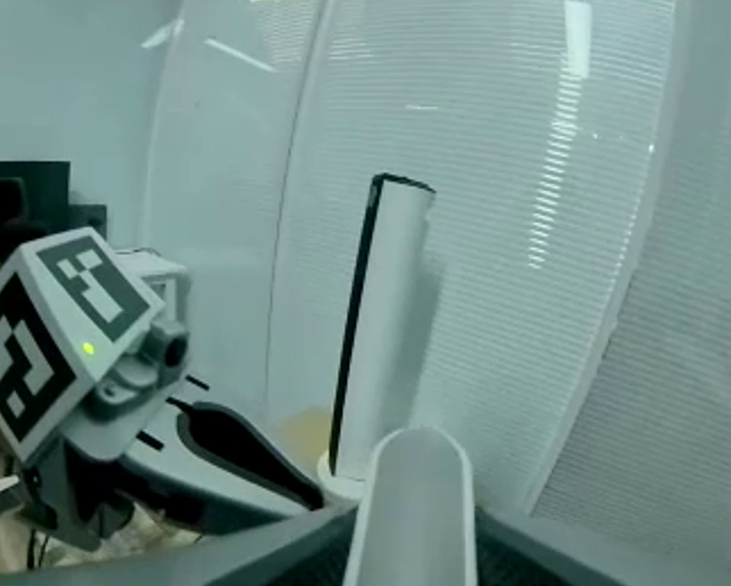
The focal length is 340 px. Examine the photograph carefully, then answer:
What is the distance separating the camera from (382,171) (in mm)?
1090

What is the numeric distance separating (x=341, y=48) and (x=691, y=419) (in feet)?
5.318

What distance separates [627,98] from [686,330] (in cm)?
63.1

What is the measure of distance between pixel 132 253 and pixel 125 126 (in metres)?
0.706

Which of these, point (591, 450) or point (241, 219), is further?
point (241, 219)

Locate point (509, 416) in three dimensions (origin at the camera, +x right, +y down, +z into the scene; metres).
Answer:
(0.432, 0.371, 0.935)

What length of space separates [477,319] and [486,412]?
29.6 centimetres

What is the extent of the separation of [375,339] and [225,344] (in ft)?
3.444

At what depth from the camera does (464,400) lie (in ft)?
3.316

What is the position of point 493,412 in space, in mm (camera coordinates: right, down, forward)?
(389, 362, 961)

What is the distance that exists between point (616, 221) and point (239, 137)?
143.1cm

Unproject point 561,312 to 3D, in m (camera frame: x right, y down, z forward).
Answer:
(0.529, 0.042, 0.840)

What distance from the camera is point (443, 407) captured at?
1.049 meters

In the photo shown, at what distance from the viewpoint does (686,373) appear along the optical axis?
0.660 meters

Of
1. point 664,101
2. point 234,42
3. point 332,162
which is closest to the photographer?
point 664,101

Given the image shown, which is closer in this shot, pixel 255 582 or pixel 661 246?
pixel 255 582

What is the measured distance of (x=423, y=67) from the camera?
39.02 inches

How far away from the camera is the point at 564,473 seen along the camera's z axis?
85.1 cm

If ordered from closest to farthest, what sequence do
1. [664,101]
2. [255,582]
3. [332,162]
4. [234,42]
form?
[255,582]
[664,101]
[332,162]
[234,42]

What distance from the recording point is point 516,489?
933 mm

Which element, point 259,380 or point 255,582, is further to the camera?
point 259,380

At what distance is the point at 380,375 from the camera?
846 mm

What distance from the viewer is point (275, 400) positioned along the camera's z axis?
1.458 metres
